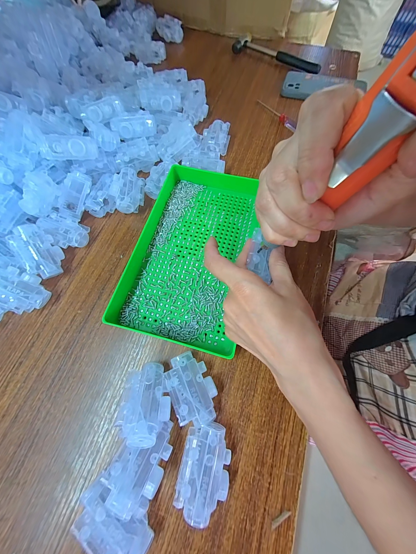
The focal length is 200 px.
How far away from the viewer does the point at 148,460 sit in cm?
18.0

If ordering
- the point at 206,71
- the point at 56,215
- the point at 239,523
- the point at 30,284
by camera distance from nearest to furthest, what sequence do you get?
the point at 239,523 < the point at 30,284 < the point at 56,215 < the point at 206,71

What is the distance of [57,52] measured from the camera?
0.380m

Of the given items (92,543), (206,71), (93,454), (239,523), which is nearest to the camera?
(92,543)

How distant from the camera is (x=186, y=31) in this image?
0.496 metres

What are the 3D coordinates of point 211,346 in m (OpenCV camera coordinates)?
(0.004, 0.081, 0.234)

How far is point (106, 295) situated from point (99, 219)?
5.02 inches

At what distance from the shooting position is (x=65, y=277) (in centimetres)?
28.1

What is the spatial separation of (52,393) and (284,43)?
0.835 metres

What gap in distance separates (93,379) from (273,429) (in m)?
0.208

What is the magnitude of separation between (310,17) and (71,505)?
957 mm

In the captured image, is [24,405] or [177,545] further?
[24,405]

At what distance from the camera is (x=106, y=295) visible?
27.0cm

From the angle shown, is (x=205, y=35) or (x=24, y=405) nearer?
(x=24, y=405)

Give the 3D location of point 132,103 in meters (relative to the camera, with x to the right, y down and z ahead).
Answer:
(-0.136, -0.314, 0.359)

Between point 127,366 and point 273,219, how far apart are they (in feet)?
0.744

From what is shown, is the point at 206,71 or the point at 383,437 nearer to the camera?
the point at 383,437

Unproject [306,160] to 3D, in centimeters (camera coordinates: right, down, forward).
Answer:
(5.3, -6.3, 10.7)

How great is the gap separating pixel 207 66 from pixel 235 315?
1.958ft

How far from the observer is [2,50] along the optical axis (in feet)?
1.092

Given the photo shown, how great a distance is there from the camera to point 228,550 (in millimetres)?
180

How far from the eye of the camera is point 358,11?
3.869 feet

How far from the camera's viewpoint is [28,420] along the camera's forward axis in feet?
0.717
